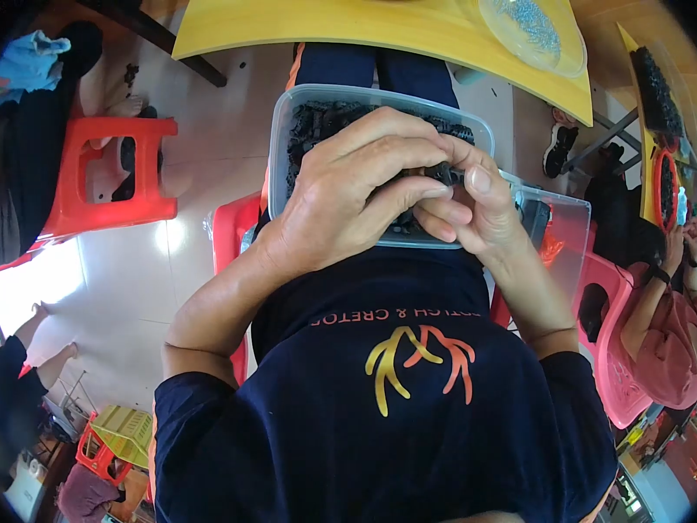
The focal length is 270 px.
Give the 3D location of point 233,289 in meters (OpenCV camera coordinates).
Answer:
(-0.098, 0.023, 0.213)

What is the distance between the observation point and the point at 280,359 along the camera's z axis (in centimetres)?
18.3

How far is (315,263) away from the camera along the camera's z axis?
185 mm

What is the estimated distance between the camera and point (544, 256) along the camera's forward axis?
57.7 cm

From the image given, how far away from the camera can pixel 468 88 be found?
697mm

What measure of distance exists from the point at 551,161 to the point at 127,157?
1539 millimetres

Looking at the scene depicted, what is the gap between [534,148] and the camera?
746mm

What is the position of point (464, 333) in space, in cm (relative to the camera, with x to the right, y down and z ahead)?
(9.4, 5.7, 19.7)

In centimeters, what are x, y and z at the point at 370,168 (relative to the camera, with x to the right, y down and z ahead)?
(1.1, -4.9, 13.5)

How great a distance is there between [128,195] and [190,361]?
30.33 inches

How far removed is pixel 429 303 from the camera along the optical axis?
271 millimetres

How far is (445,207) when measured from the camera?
18.7 cm

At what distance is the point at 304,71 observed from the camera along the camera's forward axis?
288mm

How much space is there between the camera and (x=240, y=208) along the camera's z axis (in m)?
0.337
